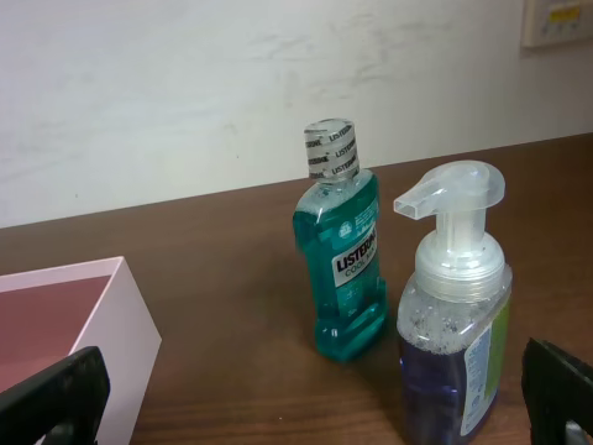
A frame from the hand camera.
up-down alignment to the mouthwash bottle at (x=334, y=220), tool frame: 3.3 centimetres down
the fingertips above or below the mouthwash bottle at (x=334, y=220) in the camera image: below
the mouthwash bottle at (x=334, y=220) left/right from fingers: 2.1 centimetres to the right
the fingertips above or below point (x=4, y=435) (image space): above
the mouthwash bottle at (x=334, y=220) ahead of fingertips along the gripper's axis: 15.7 centimetres
